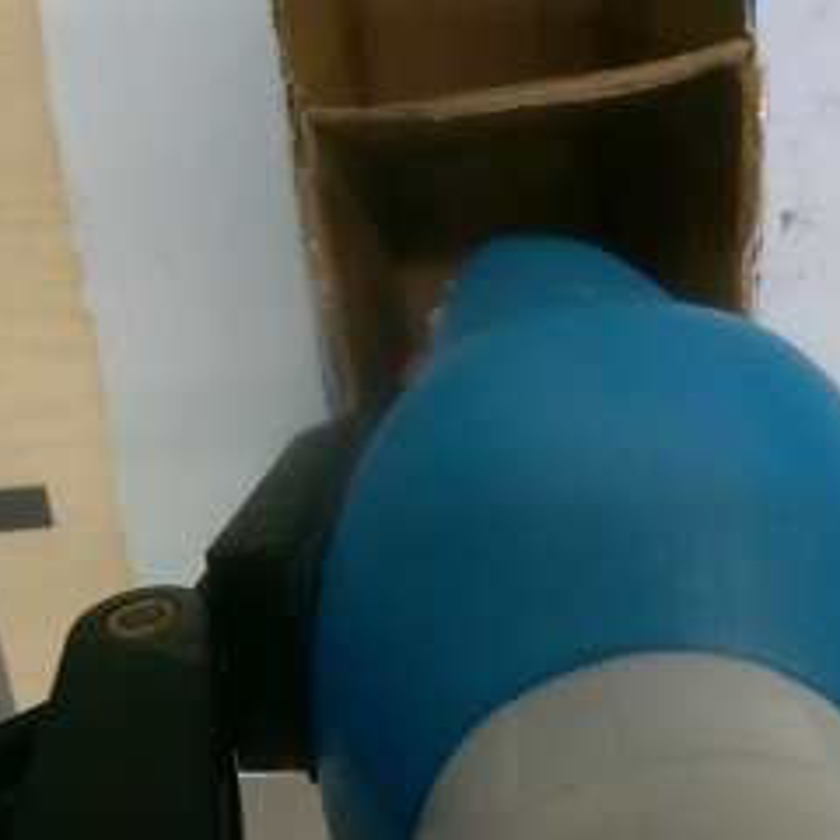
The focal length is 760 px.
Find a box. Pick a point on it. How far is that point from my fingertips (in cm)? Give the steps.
Where the fingertips would meet: at (568, 471), depth ~ 11.4 cm
Box: at (579, 148), depth ~ 31.6 cm
Forward = object depth - fingertip depth = 31.6 - 11.4 = 20.2 cm
Right of the fingertips ~ 2.2 cm
Down from the fingertips ~ -12.1 cm
Straight-line distance = sqrt(forward**2 + right**2 + down**2) = sqrt(20.2**2 + 2.2**2 + (-12.1)**2) = 23.6 cm
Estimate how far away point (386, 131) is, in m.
0.190
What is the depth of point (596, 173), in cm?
32.0
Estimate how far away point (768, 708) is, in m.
0.055
